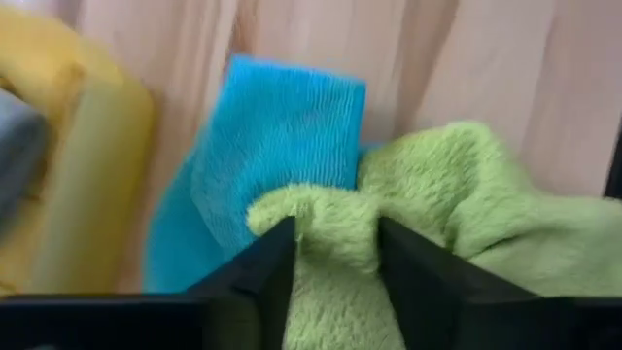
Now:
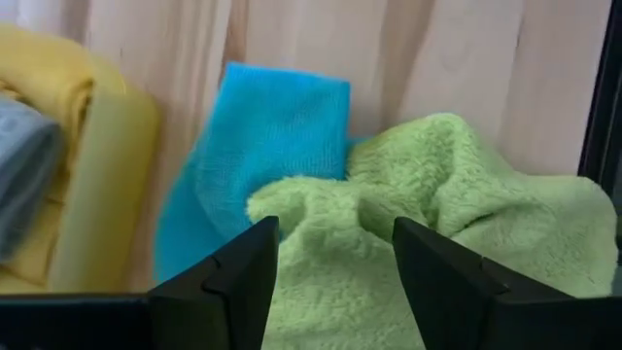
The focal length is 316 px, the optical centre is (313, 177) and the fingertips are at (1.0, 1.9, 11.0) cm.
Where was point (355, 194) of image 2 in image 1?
[370, 206]
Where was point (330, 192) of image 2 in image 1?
[342, 201]
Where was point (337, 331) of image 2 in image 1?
out of view
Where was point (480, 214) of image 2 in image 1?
[504, 236]
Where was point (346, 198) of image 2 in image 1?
[360, 209]
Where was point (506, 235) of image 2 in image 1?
[532, 261]
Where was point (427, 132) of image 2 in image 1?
[447, 142]
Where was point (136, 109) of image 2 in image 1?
[128, 100]
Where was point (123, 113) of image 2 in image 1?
[112, 103]
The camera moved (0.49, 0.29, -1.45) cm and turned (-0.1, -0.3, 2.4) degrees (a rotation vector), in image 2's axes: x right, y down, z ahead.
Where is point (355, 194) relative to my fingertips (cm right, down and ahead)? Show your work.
Match in image 1: (370, 206)
Lens distortion: small
With the camera's turn undone = (370, 206) rotated by (0.1, 0.3, -2.4) degrees = (373, 203)
Parallax in x = 373 - 355 = 18 px
Pixels from centre = 373 - 313 = 60 px
Depth = (focal length · move right - pixels from centre · move ahead) / parallax = (316 · 0.49 - 60 · (-1.45)) / 18 = (154.84 - (-87)) / 18 = 241.84 / 18 = 13.4 cm
Right of the camera = (x - centre x) · depth / focal length = (355 - 313) · 13.4 / 316 = 1.8 cm
Down from the camera = (y - centre y) · depth / focal length = (194 - 177) · 13.4 / 316 = 0.7 cm
Offset = (right, down, depth) - fingertips = (1.8, 0.7, 13.4) - (1.0, 1.9, 11.0) = (0.8, -1.2, 2.4) cm
Between the fingers? no
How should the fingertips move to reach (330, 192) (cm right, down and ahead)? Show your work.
Match in image 1: (342, 201)
Lens distortion: small
With the camera's turn undone = (342, 201) rotated by (0.1, 0.3, -2.4) degrees = (345, 199)
Parallax in x = 345 - 330 = 15 px
Pixels from centre = 345 - 313 = 32 px
Depth = (focal length · move right - pixels from centre · move ahead) / parallax = (316 · 0.49 - 32 · (-1.45)) / 15 = (154.84 - (-46.4)) / 15 = 201.24 / 15 = 13.4 cm
Right of the camera = (x - centre x) · depth / focal length = (330 - 313) · 13.4 / 316 = 0.7 cm
Down from the camera = (y - centre y) · depth / focal length = (192 - 177) · 13.4 / 316 = 0.6 cm
Offset = (right, down, depth) - fingertips = (0.7, 0.6, 13.4) - (1.0, 1.9, 11.0) = (-0.3, -1.3, 2.4) cm
Between the fingers? no
